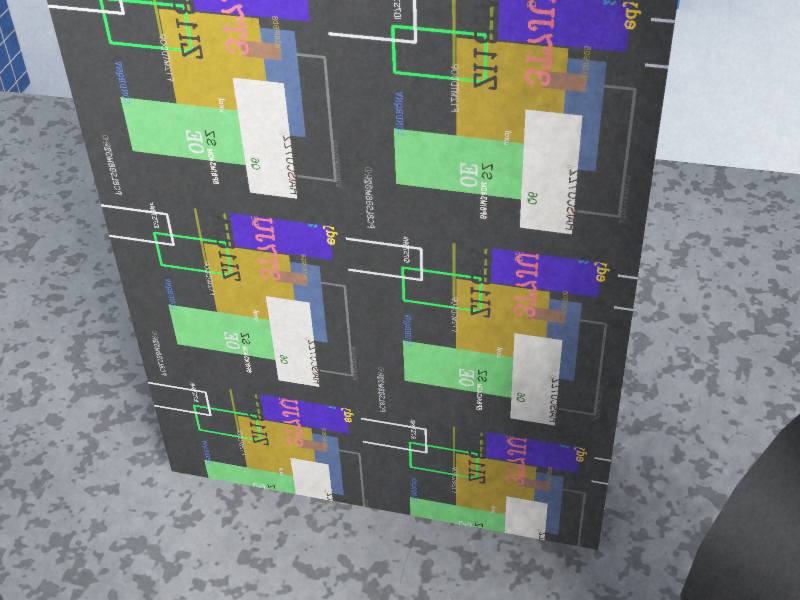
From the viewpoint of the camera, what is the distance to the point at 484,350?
41.8 centimetres

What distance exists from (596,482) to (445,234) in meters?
0.132

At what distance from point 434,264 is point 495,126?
63 millimetres

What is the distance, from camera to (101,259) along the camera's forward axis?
0.635m

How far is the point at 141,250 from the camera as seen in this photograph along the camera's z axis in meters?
0.428

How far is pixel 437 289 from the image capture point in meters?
0.404

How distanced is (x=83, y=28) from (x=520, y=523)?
10.44 inches

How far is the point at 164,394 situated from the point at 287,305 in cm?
8.9

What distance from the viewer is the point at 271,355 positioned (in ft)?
1.475

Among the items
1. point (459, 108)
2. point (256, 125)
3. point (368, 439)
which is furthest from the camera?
point (368, 439)

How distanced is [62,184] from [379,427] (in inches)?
12.72

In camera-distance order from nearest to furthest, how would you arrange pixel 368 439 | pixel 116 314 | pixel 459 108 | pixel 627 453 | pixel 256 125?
pixel 459 108 < pixel 256 125 < pixel 368 439 < pixel 627 453 < pixel 116 314

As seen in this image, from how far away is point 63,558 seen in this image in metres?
0.488

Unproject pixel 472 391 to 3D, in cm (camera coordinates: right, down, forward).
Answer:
(2.8, 3.5, 43.5)

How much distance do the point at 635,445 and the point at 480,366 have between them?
134 mm

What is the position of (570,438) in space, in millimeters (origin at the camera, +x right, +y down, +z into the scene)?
(66, 54, 439)

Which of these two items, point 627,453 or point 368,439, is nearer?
point 368,439

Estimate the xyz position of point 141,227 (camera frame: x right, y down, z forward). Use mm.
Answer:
(-95, -27, 419)

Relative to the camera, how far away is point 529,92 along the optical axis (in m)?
0.340

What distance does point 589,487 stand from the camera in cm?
45.6

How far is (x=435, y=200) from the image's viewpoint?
377 mm
